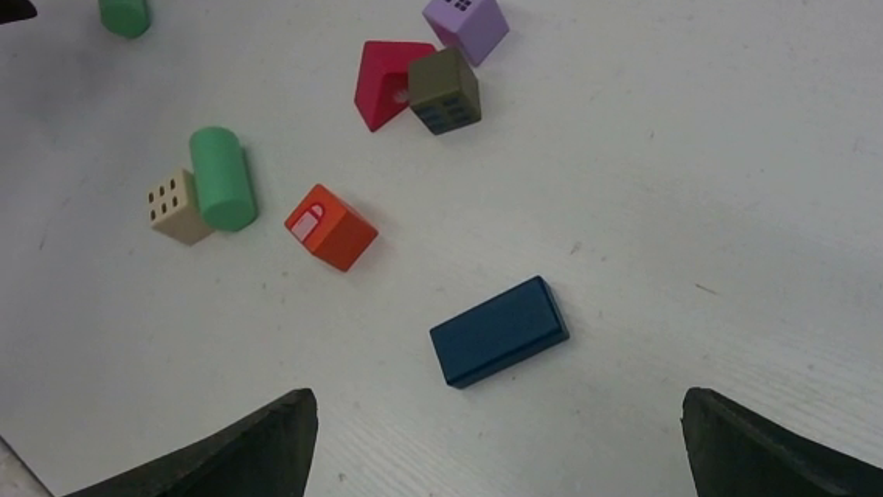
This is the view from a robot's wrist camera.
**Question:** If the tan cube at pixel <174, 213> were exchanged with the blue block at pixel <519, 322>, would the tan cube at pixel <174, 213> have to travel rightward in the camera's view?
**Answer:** yes

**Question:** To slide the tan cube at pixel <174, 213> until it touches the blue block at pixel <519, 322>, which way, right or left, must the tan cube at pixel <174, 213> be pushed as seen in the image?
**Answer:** right

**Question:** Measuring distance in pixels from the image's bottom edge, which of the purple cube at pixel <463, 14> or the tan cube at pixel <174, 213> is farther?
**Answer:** the purple cube

